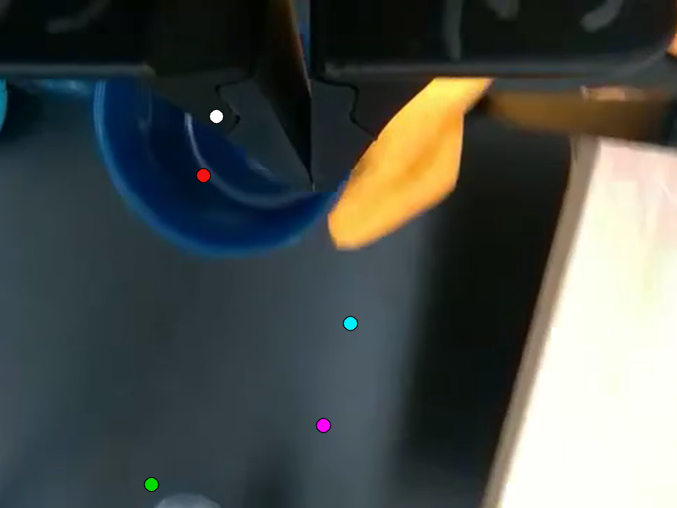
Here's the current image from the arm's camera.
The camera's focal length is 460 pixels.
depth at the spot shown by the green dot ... 0.358 m
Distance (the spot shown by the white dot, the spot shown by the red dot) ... 0.181 m
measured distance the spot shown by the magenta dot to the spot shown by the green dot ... 0.148 m
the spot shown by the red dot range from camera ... 0.240 m
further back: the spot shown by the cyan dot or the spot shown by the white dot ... The spot shown by the cyan dot
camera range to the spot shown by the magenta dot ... 0.329 m
